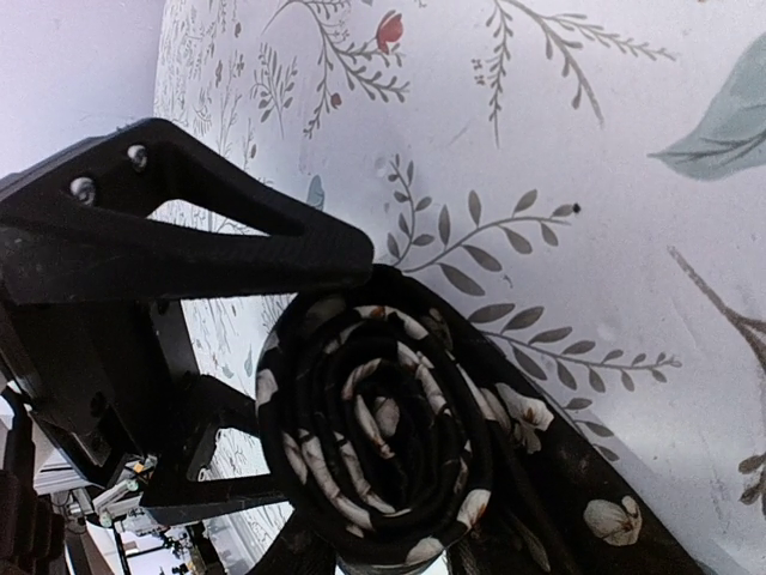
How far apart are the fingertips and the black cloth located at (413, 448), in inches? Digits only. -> 1.3
